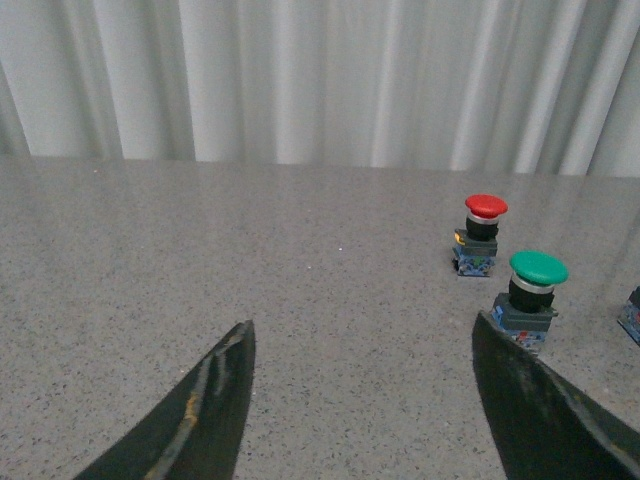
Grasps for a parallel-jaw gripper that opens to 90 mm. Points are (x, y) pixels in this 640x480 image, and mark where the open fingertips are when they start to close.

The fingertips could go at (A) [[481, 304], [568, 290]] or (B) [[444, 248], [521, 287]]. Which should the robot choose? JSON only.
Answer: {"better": "A", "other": "finger_hits_object"}

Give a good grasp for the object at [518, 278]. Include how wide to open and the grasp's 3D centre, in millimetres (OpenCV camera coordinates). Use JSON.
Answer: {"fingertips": [[485, 285], [572, 313]], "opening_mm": 59, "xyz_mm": [151, 39, 290]}

